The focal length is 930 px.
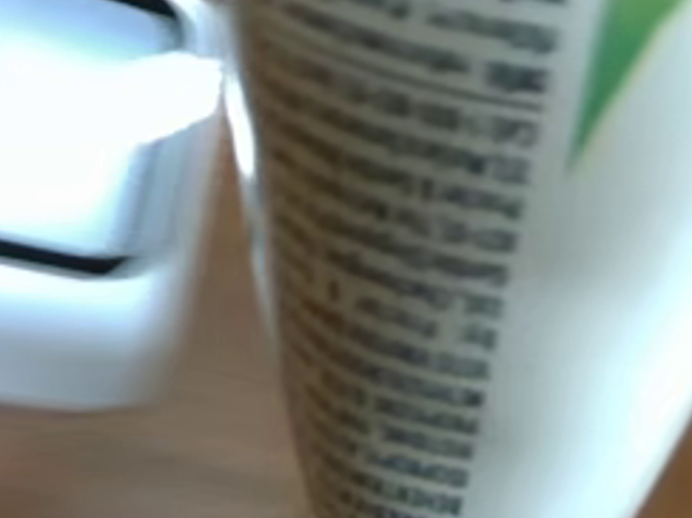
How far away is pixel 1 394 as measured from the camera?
11.72 inches

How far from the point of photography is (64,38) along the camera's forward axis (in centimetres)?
26.2

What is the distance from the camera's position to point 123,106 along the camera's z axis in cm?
26.6

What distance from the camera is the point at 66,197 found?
261 millimetres

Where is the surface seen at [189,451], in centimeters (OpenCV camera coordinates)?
(-5.1, 6.4, 31.8)

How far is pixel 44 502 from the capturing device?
297mm

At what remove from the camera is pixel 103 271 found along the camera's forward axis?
0.860ft

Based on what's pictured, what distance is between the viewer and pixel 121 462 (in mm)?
309

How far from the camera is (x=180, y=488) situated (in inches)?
12.31

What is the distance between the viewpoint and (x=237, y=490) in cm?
31.9

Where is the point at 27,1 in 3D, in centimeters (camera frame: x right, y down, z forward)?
(-8.6, -7.0, 25.9)

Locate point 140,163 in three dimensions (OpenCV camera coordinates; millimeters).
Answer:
(-57, -27, 267)
